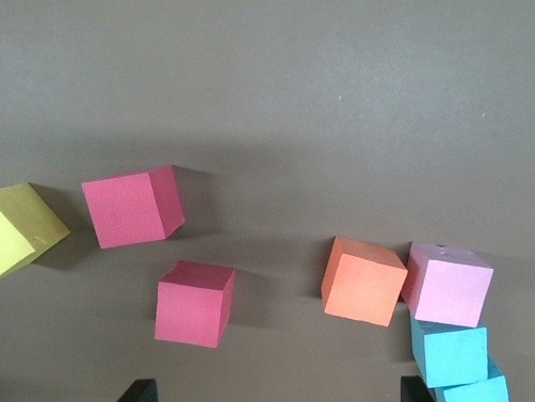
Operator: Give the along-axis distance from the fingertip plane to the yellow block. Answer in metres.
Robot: Roughly 0.20 m.
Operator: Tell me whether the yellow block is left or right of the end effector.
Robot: Hmm, left.
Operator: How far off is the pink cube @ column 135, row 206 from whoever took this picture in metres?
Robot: 0.35 m from the camera.
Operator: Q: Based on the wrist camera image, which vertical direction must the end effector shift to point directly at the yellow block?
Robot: Looks like up.
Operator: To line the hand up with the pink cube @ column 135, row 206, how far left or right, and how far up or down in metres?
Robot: It needs 0.13 m left and 0.06 m up.
